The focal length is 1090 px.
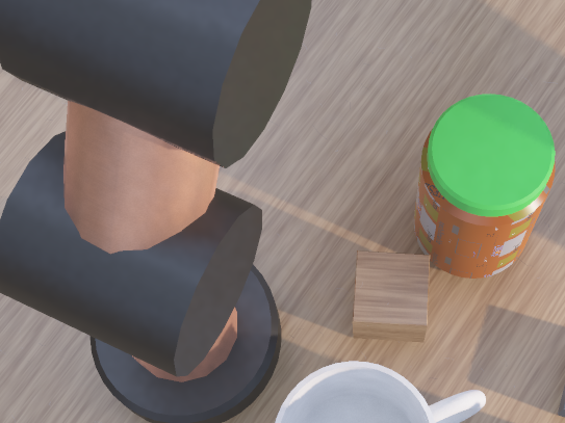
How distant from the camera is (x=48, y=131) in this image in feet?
2.509

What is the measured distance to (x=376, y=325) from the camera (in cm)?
66.3

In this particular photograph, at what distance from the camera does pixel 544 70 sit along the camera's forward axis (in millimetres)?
753

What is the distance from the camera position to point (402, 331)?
67.0cm

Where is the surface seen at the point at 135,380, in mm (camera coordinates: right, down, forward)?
(-89, 103, 666)

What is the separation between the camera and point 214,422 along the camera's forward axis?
0.676m

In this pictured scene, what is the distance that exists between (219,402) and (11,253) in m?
0.205

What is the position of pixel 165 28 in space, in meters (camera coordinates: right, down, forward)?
(-0.042, -0.067, 0.398)

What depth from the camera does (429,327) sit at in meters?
0.699

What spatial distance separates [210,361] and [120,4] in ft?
0.961

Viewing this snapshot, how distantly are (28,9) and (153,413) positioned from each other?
0.316 meters

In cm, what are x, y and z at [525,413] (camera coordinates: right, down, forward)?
(15.1, 12.5, 67.6)

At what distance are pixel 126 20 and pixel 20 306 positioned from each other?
0.366m

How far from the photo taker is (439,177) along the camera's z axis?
0.593 metres

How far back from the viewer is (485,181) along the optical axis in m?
0.590

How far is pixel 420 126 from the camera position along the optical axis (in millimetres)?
746
